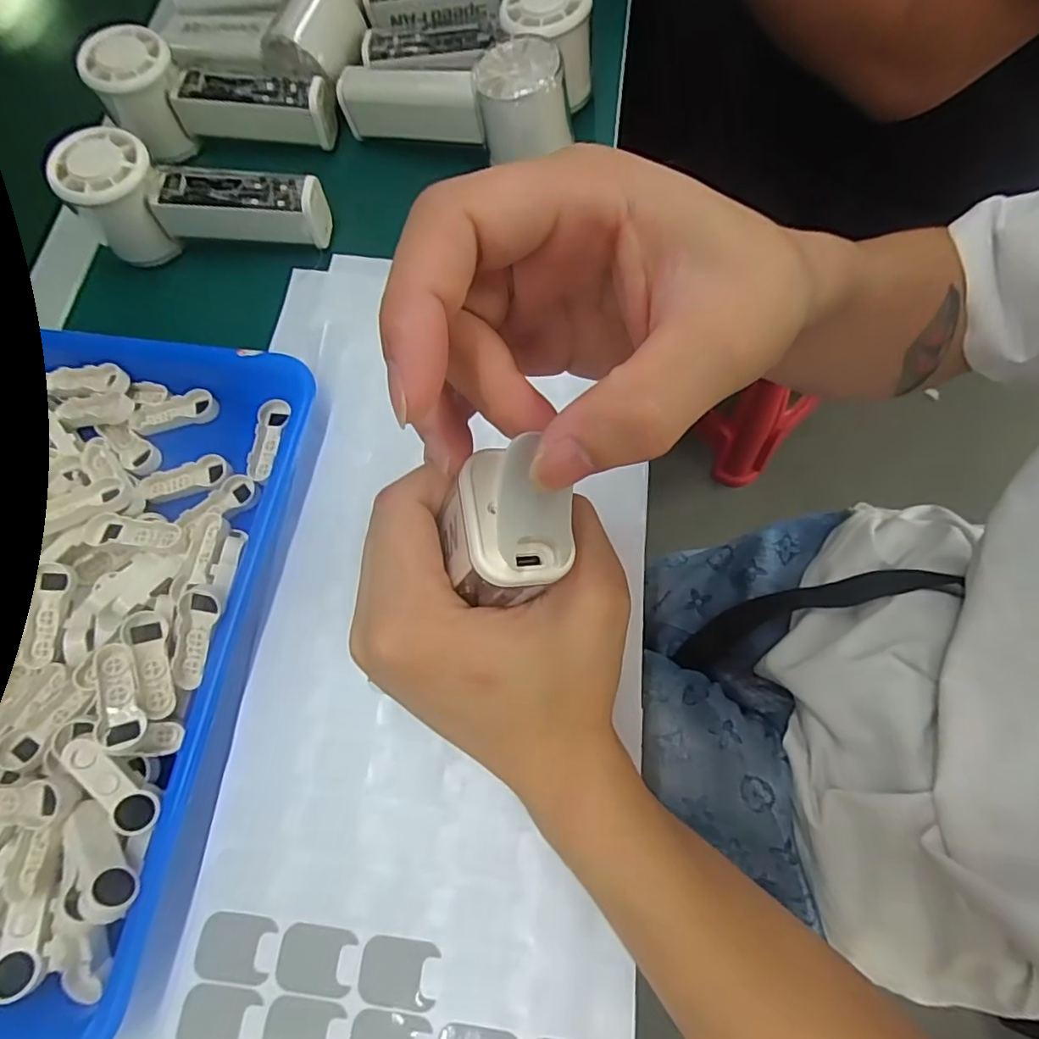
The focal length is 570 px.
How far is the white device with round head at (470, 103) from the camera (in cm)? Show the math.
Edge pixels: (350, 128), (567, 90)
Physical span ≈ 14.4 cm
Apparent span = sqrt((567 - 350)^2 + (128 - 90)^2) = 220 px
Distance = focal length * physical span / apparent span = 570 * 14.4 / 220 = 37.3 cm
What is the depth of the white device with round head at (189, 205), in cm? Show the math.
Edge pixels: (44, 175), (329, 245)
Physical span ≈ 18.5 cm
Apparent span = sqrt((329 - 44)^2 + (245 - 175)^2) = 293 px
Distance = focal length * physical span / apparent span = 570 * 18.5 / 293 = 36.0 cm
